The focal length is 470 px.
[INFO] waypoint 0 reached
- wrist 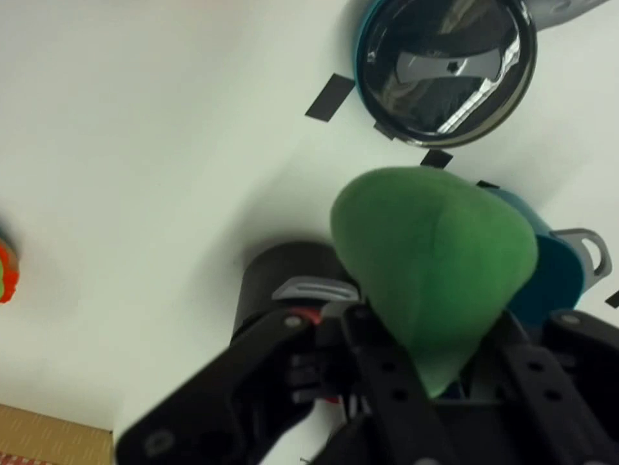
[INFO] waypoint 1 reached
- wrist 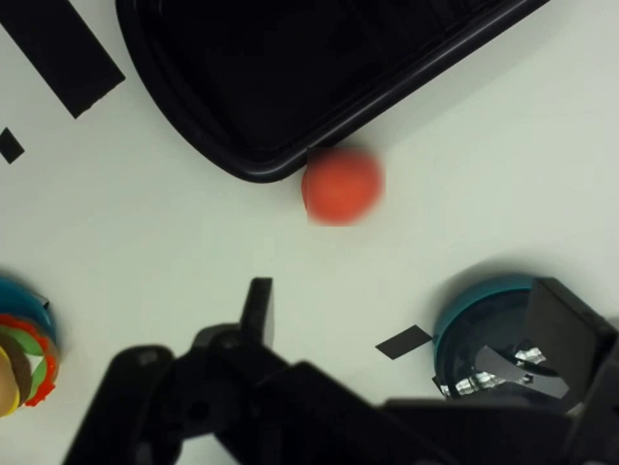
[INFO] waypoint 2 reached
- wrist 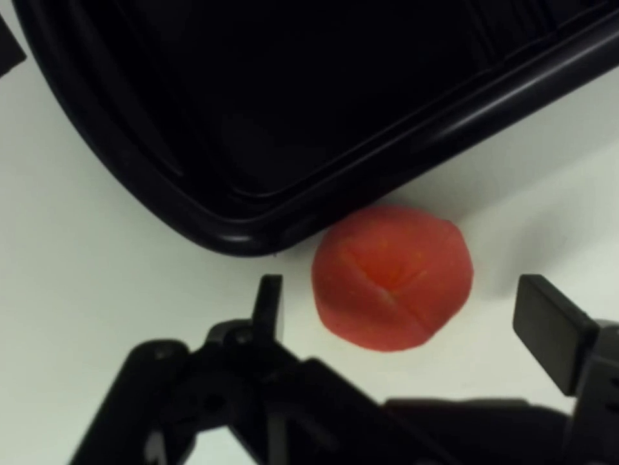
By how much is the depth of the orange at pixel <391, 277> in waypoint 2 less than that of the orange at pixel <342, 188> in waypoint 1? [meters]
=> 0.146
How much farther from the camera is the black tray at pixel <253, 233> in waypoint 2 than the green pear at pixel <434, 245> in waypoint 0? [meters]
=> 0.042
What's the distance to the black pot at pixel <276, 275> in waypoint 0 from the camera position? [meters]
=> 0.350
